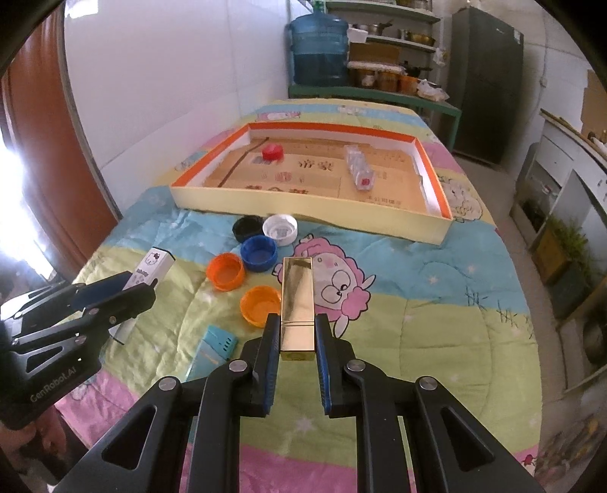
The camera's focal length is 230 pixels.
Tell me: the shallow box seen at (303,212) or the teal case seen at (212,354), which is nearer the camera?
The teal case is nearer.

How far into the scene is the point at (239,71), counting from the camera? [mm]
I'd say 474 mm.

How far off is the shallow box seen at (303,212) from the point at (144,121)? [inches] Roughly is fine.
12 in or so.

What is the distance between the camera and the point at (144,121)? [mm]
About 263 mm from the camera.

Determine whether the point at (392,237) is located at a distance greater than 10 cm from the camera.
yes

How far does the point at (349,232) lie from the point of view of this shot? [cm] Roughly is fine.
Its depth is about 21 cm.

